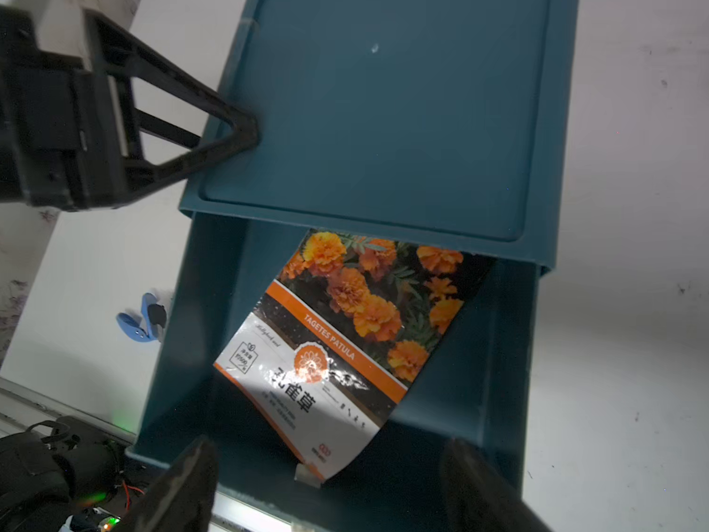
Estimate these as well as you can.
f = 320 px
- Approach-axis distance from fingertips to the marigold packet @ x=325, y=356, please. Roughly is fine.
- 98 mm
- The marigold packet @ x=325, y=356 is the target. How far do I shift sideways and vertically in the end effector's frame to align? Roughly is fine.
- Right: 2 mm; down: 46 mm
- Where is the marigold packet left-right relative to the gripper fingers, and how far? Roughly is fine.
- Right: 2 mm
